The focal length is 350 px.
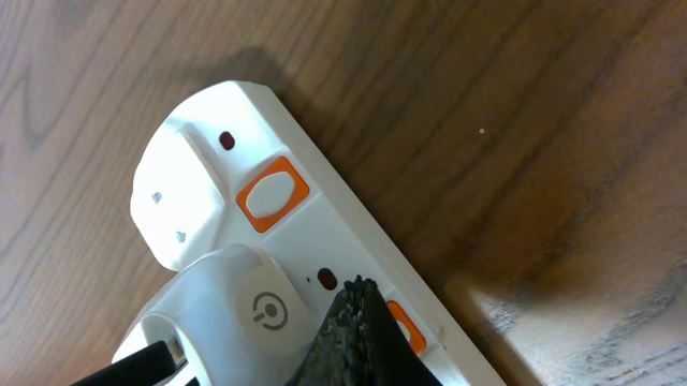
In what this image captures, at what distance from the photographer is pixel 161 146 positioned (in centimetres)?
12.3

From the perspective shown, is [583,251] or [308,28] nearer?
[583,251]

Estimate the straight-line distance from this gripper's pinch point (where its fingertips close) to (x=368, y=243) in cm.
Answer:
2.3

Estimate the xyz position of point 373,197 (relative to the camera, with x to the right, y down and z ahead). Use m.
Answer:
(0.011, 0.002, 0.116)

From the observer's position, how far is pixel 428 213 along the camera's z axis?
10.8cm

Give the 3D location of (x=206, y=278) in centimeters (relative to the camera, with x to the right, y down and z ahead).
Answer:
(-3.1, 2.0, 8.0)

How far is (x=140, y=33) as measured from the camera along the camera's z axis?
165 mm

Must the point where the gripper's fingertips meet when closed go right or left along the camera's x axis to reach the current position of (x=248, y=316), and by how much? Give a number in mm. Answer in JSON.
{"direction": "left", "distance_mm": 20}

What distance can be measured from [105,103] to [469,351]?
208 millimetres

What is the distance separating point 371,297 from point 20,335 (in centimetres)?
35.4

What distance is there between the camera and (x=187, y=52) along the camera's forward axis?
150 millimetres

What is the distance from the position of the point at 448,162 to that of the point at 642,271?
2.12 inches

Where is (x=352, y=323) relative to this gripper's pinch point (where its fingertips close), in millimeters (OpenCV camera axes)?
(3, -6, -19)

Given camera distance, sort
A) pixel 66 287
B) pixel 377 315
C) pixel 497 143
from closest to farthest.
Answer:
pixel 377 315 → pixel 497 143 → pixel 66 287

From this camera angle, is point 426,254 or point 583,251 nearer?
point 583,251

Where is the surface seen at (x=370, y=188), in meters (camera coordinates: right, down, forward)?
(0.010, -0.001, 0.116)

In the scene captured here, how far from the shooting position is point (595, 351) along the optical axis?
91 millimetres

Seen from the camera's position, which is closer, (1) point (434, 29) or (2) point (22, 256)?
(1) point (434, 29)

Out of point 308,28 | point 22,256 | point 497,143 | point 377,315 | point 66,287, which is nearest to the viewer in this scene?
point 377,315

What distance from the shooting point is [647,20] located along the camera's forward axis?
0.078m

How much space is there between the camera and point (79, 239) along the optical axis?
0.219 meters

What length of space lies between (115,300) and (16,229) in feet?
0.438

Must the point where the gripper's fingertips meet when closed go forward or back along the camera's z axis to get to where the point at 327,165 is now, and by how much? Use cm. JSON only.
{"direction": "forward", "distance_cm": 2.4}

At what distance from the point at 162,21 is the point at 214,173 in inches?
3.64

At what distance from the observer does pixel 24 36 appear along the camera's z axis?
0.220 m

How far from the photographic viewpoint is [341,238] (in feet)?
0.334

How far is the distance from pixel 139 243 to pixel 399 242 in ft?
0.486
